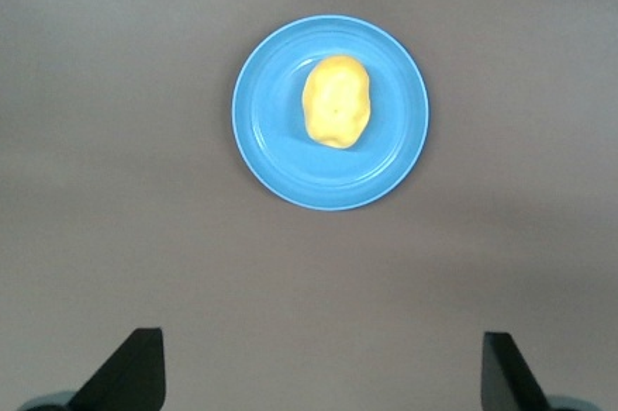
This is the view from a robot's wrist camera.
1. Based on the image, is the potato less than 10 centimetres across?
Yes
2. Along the camera's axes, how far is it from the potato seen at [335, 102] to the plate seen at [263, 109] in each of left/right, up/down and forward/back? (Unit: cm)
Left by 7.6 centimetres; down by 0.4 centimetres; forward by 4.4 centimetres
